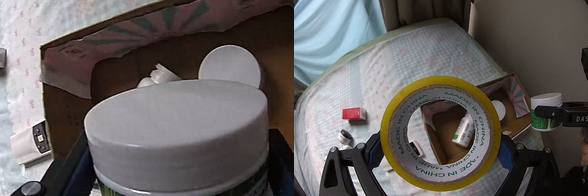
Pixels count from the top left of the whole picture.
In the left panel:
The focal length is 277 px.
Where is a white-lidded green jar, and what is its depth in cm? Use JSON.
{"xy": [179, 168], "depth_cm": 7.2}
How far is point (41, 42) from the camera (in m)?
0.454
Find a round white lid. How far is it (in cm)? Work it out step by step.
Position in the image: (229, 67)
Edge pixels: (202, 60), (262, 70)
Size in pixels = √((262 - 202)² + (70 - 60)²) = 61 px
True size ≈ 6.6 cm
Distance = focal length × true size / size in pixels = 277 × 6.6 / 61 = 30.0 cm
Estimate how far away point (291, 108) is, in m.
0.297
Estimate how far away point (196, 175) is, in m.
0.073
